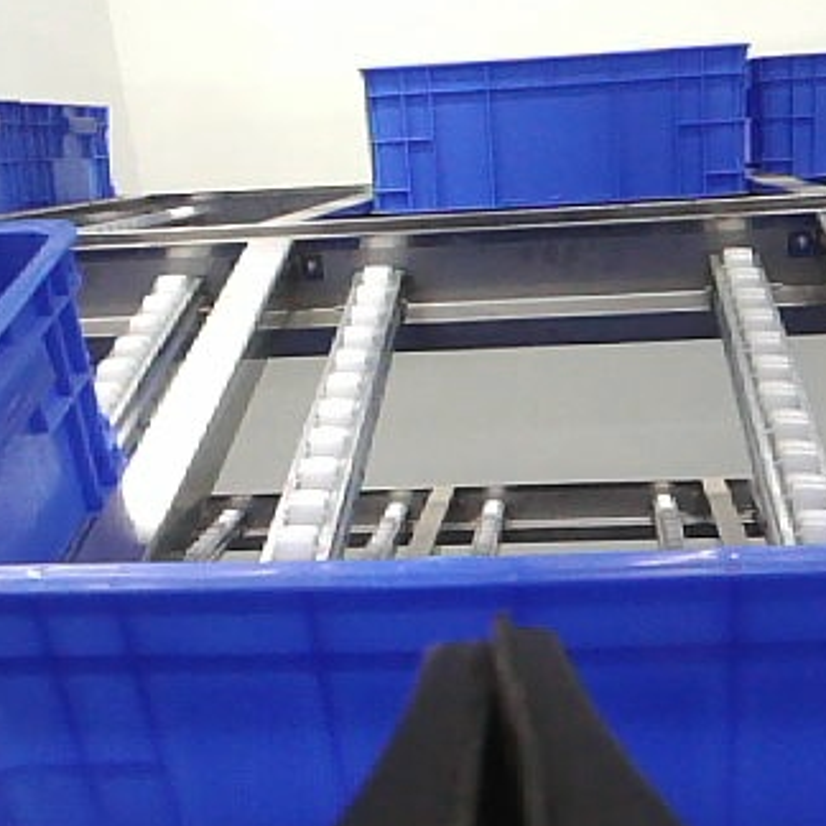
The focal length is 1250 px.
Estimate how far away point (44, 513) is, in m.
0.64
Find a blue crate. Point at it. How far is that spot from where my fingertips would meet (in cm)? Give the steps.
Where the fingertips would meet: at (493, 731), depth ≈ 11.7 cm
Blue crate: at (615, 126), depth ≈ 130.4 cm
Forward = object depth - fingertip depth = 130.4 - 11.7 = 118.7 cm
Right of the fingertips ≈ 13.4 cm
Down from the fingertips ≈ -30.9 cm
Straight-line distance = √(forward² + right² + down²) = √(118.7² + 13.4² + (-30.9)²) = 123.4 cm
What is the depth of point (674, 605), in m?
0.40
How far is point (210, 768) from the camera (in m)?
0.45
